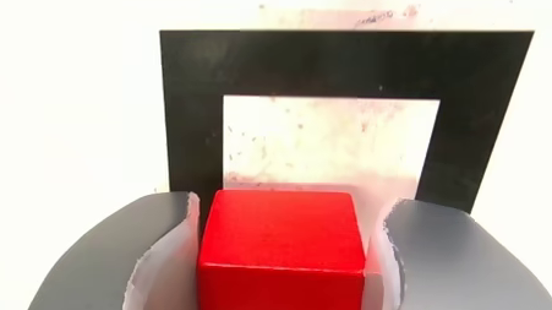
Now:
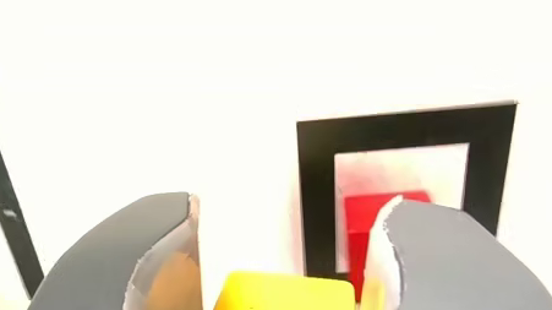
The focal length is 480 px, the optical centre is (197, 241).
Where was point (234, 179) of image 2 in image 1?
[61, 123]
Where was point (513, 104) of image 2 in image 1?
[529, 32]
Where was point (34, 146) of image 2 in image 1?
out of view
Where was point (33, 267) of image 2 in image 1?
out of view
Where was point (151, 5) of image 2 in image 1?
out of view
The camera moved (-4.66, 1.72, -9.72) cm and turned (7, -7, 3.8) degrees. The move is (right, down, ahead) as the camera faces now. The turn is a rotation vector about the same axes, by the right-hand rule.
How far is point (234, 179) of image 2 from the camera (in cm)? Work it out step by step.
Match in image 1: (61, 123)
Lens distortion: small
With the camera's turn undone = (61, 123) rotated by (-7, 7, -3.8) degrees = (119, 193)
Shift in x = 119 − 234 = -115 px
Pixels from centre = 119 − 197 = -78 px
Depth = (focal length × move right − pixels from centre × move ahead) ÷ shift = (480 × (-4.66) − (-78) × (-9.72)) ÷ (-115) = (-2236.8 − 758.16) ÷ (-115) = -2994.96 ÷ (-115) = 26.0 cm
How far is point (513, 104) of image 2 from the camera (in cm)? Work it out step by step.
Match in image 1: (529, 32)
Lens distortion: small
With the camera's turn undone = (529, 32) rotated by (-7, 7, -3.8) degrees = (590, 58)
Shift in x = 590 − 513 = 77 px
Pixels from centre = 590 − 197 = 393 px
Depth = (focal length × move right − pixels from centre × move ahead) ÷ shift = (480 × (-4.66) − 393 × (-9.72)) ÷ 77 = (-2236.8 − (-3819.96)) ÷ 77 = 1583.16 ÷ 77 = 20.6 cm
